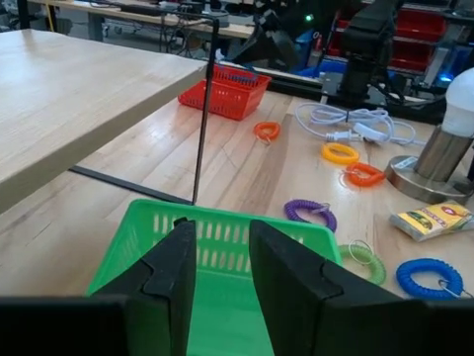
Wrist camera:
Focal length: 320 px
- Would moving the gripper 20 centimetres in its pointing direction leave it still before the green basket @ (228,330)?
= No
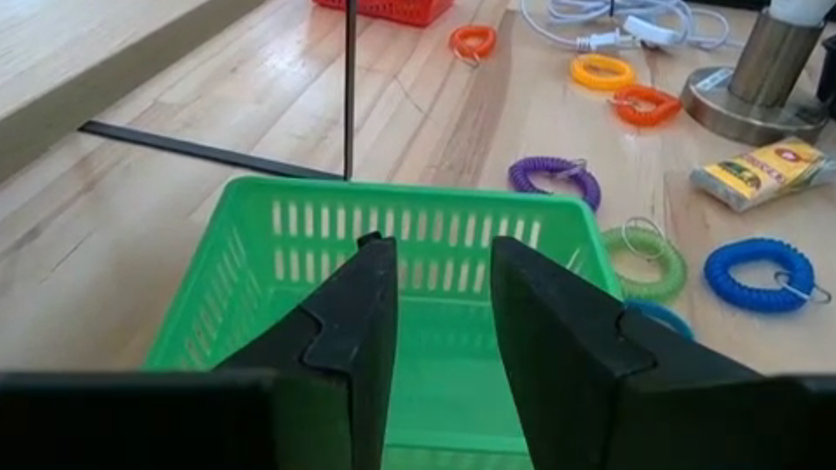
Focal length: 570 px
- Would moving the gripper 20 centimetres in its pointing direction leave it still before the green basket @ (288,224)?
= No
